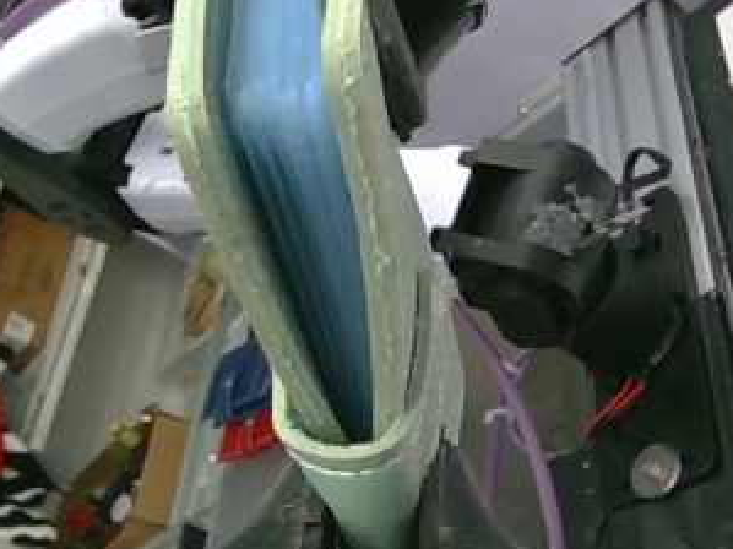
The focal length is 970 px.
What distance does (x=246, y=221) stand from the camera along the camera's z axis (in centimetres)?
8.5

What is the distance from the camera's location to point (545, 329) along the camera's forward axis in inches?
18.60

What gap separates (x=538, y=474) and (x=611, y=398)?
6.0 cm

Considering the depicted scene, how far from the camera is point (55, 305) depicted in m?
2.464

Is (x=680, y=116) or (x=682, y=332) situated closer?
(x=682, y=332)

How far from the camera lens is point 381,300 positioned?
91 millimetres

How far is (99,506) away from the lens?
2244 mm

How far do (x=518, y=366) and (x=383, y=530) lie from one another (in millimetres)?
497

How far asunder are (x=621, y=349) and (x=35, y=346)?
209.6 centimetres

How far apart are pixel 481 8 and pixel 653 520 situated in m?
0.338

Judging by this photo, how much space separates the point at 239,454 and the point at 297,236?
0.764 metres

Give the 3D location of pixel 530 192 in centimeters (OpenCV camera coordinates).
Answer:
(7.8, -3.8, 45.1)

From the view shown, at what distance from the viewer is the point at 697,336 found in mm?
495

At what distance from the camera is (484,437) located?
60.1 cm

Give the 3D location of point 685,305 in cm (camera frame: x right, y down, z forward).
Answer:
(17.3, 1.7, 51.2)

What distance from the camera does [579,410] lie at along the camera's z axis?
55.0cm

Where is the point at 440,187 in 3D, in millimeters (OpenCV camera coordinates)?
(36, -41, 467)

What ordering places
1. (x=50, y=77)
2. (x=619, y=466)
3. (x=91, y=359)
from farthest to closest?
1. (x=91, y=359)
2. (x=619, y=466)
3. (x=50, y=77)

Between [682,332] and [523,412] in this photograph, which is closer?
[682,332]

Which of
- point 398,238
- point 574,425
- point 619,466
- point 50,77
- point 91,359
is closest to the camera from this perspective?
point 398,238

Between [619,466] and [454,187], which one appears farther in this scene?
[619,466]

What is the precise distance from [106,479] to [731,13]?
1.961 m

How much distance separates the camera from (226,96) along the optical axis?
0.270 feet
